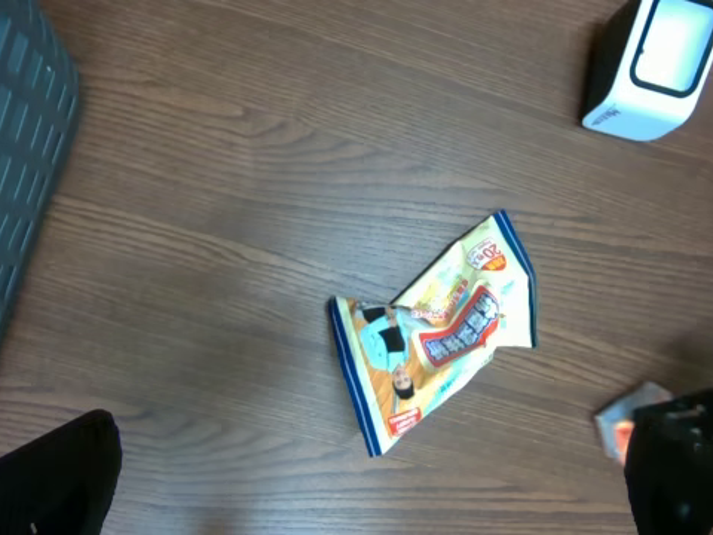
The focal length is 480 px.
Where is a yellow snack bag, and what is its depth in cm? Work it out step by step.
Location: (418, 342)
Opposite edges: (347, 382), (535, 283)
Span in the image = √((535 - 347)² + (382 - 283)²) = 212 px
Physical span ≈ 19.6 cm
Distance = focal length · physical span / span in the image = 480 · 19.6 / 212 = 44.4 cm
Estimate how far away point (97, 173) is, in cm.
42.1
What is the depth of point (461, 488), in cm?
46.8
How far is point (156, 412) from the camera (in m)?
0.423
